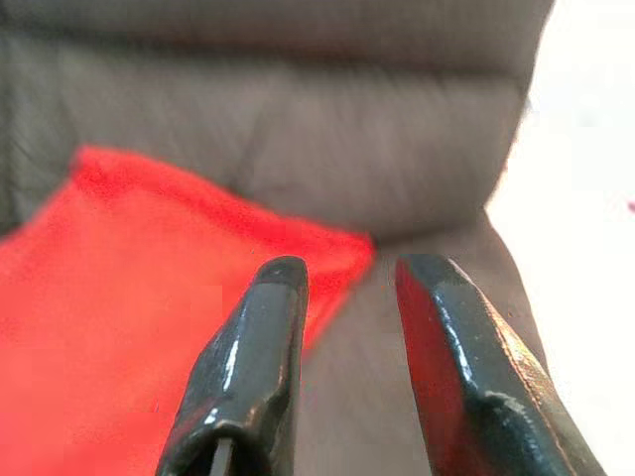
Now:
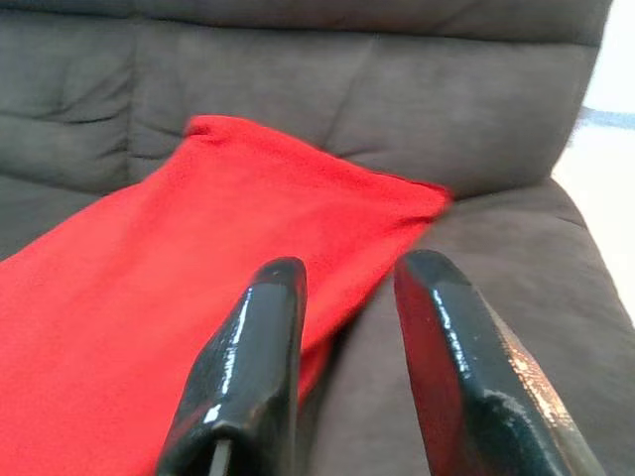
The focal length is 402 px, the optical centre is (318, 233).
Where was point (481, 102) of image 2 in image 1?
[404, 141]
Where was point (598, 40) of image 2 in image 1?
[529, 72]
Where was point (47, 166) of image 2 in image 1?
out of view
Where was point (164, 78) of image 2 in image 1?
[43, 99]
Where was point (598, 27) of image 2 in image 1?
[529, 57]
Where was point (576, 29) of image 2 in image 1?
[505, 59]
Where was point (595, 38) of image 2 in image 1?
[525, 69]
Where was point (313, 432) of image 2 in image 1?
out of view
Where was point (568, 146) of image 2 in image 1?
[498, 187]
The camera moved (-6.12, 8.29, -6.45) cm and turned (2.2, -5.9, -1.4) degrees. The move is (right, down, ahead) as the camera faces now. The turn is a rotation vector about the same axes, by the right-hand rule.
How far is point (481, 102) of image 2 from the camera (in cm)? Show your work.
Match in image 1: (404, 141)
Lens distortion: small
Without the rotation = (404, 141) rotated by (-2.2, 5.9, 1.4) degrees = (450, 157)
Parallax in y = 157 - 102 = 55 px
Pixels from centre = 157 - 233 = -76 px
Depth = (focal length × move down - pixels from centre × move ahead) / parallax = (402 × 8.29 - (-76) × (-6.45)) / 55 = (3332.58 - 490.2) / 55 = 2842.38 / 55 = 51.7 cm
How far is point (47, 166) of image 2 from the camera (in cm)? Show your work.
Match in image 1: out of view, so can't triangulate
Depth by eye ≈ 77.7 cm
